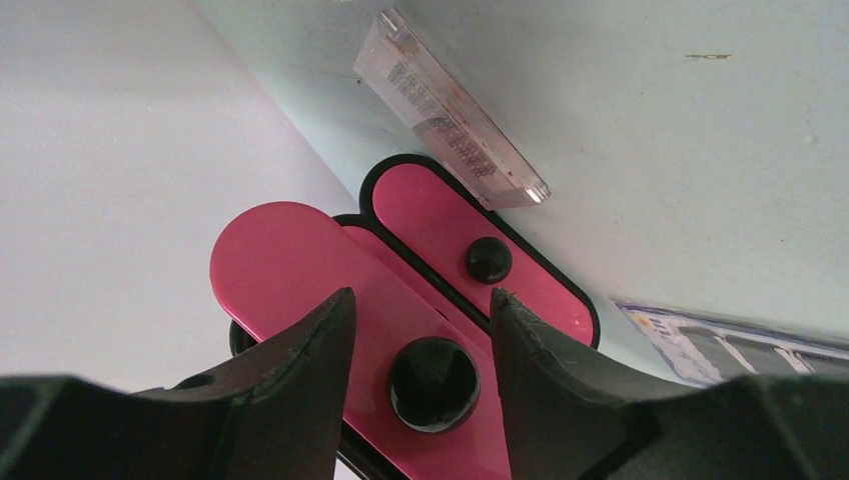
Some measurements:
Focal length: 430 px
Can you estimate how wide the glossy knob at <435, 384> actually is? 2.9 centimetres
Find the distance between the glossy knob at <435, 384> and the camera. 13.8 centimetres
